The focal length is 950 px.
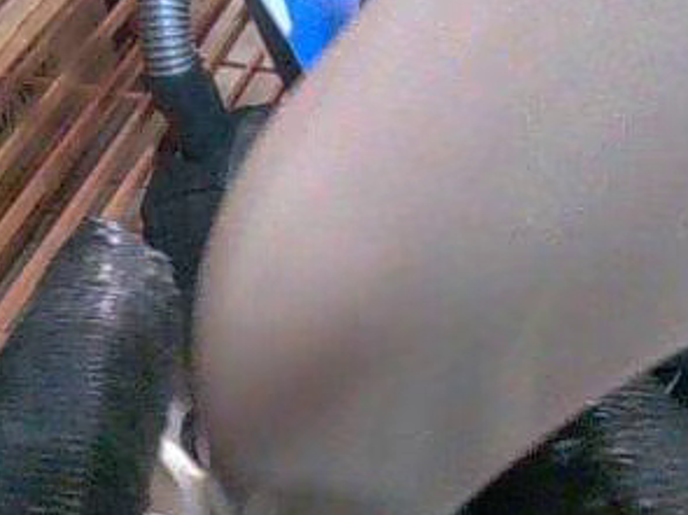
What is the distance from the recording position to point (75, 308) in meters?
0.074

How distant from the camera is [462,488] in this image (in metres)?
0.068

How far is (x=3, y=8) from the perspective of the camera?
0.505m

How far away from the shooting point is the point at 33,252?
25.48 inches

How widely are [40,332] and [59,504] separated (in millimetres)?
17

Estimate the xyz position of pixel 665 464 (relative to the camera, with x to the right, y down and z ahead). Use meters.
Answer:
(0.021, 0.014, 0.067)

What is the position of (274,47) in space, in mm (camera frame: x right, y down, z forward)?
(-50, -149, 672)

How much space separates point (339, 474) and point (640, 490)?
0.020 meters

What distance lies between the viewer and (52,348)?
0.068m

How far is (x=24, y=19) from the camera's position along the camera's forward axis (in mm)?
508

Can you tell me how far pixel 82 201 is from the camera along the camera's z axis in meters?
0.675

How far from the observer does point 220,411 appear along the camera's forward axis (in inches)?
2.76

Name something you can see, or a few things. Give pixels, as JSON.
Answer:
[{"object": "dustpan handle", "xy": [558, 113]}]
